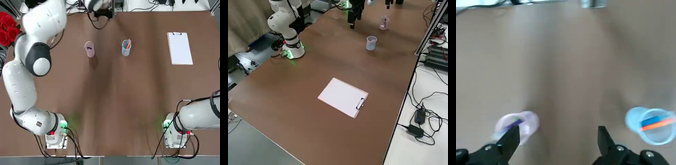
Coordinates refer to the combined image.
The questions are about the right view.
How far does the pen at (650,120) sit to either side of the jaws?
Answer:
25.4 centimeters right.
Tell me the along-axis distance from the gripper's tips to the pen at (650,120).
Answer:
Approximately 23.1 centimeters.
